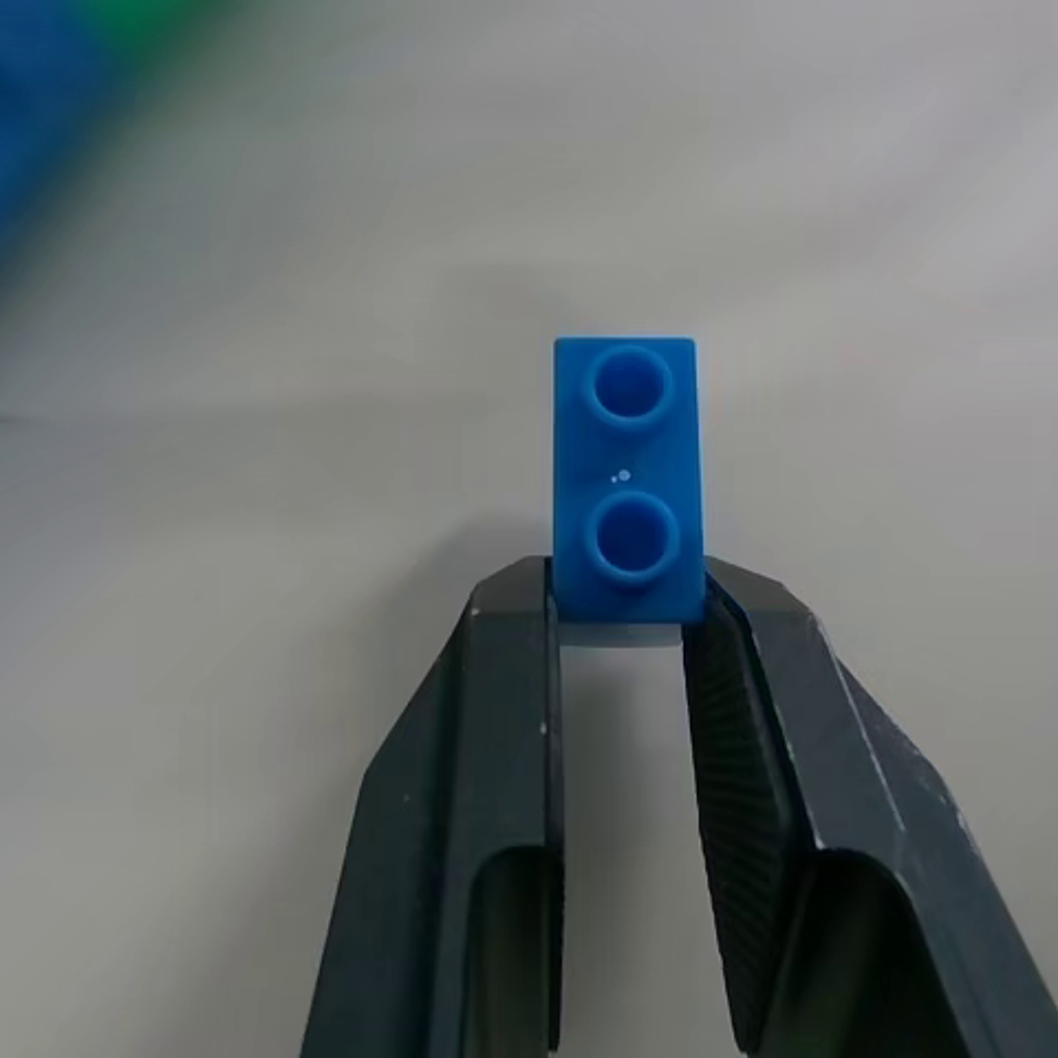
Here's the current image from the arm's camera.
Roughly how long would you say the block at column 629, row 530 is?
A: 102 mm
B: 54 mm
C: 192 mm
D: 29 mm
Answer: D
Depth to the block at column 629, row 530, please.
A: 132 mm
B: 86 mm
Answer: B
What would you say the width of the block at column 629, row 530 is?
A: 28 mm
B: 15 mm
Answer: B
